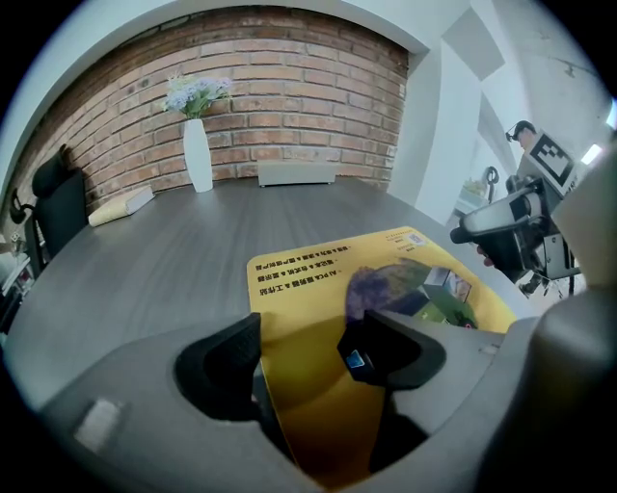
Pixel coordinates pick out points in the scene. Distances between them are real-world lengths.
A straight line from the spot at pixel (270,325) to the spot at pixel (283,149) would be 56.7 cm long.
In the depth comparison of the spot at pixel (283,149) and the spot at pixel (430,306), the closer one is the spot at pixel (430,306).
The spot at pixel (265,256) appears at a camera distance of 16.5 cm.
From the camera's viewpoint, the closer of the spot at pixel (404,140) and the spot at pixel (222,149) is the spot at pixel (222,149).
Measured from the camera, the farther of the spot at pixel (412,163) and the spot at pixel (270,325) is the spot at pixel (412,163).
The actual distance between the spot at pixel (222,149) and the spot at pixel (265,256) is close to 50.5 cm.
